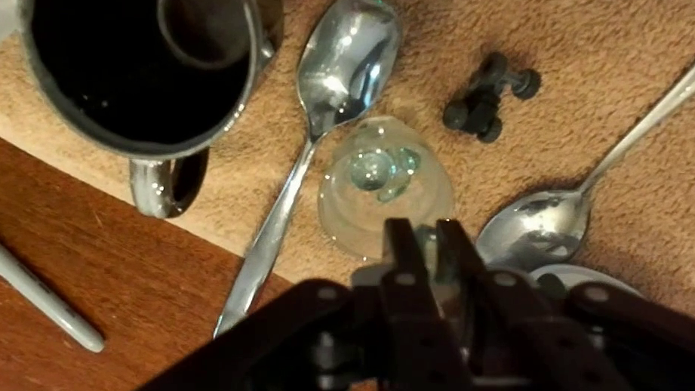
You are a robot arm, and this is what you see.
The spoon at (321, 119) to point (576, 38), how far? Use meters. 0.114 meters.
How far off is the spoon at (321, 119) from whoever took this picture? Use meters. 0.251 meters.
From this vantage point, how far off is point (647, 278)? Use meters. 0.285 meters.
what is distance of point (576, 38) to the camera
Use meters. 0.242 meters.
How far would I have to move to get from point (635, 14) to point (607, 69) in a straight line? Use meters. 0.024 meters.
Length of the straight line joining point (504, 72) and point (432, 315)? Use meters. 0.151 meters.
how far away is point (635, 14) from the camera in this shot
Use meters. 0.236 meters.
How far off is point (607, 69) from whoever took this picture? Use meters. 0.247 meters.
